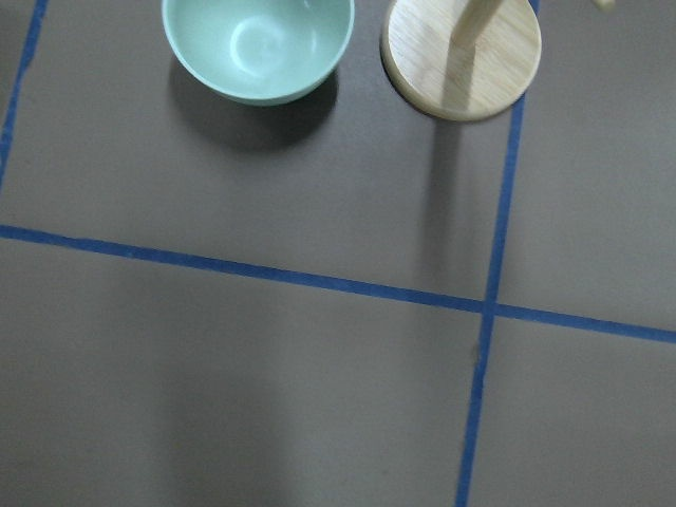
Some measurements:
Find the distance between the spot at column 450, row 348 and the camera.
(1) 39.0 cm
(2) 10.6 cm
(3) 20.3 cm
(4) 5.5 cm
1

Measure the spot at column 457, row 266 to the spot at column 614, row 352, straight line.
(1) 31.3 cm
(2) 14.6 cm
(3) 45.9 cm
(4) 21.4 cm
2

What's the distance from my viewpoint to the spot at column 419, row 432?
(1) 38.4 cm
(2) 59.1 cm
1

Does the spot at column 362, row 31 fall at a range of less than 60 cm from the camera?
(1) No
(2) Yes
2

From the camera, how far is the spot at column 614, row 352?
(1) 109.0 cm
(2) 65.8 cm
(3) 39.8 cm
3

